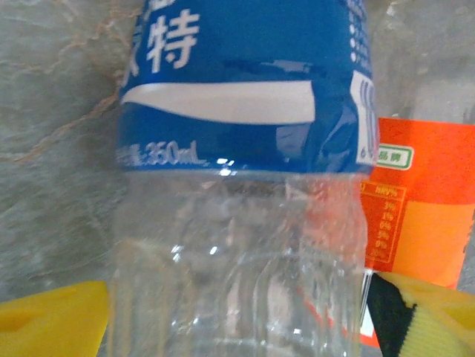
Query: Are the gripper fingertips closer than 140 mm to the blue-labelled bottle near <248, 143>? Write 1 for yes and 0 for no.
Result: 1
